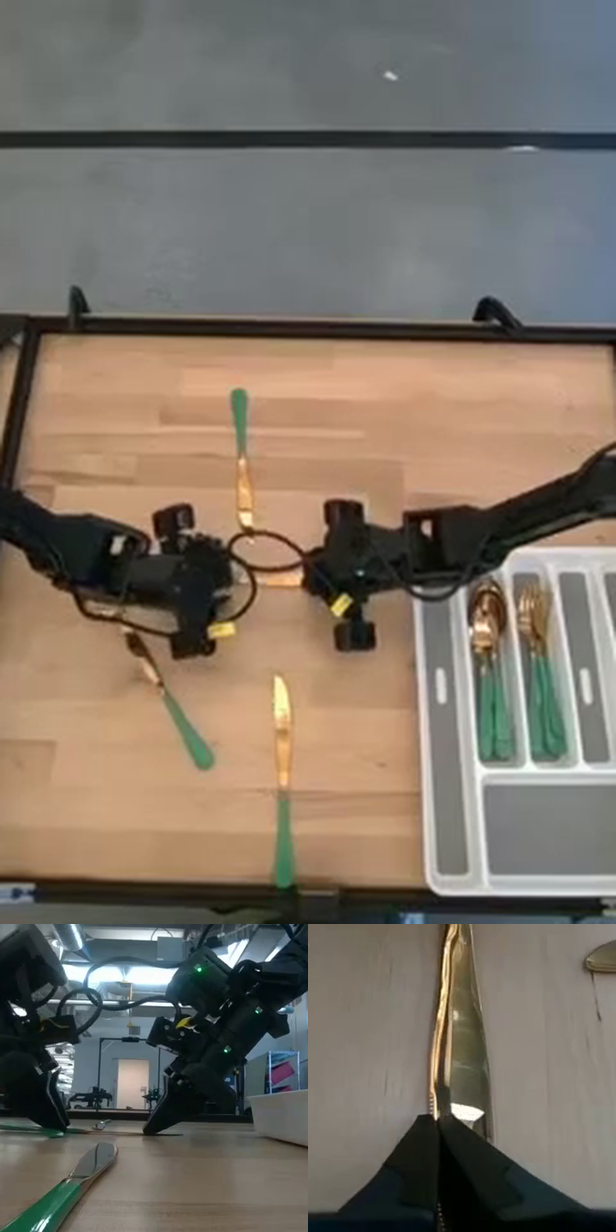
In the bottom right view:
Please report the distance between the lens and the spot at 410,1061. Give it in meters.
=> Maybe 0.116 m.
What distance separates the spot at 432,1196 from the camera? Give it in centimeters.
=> It's roughly 6.5 cm from the lens.
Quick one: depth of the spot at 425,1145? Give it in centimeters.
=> Roughly 8.5 cm from the viewpoint.
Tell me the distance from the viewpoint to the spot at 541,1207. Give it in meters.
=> Roughly 0.064 m.
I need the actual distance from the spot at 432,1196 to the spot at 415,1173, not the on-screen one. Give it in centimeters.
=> It comes to 0.8 cm.
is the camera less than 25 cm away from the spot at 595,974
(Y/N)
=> Y.
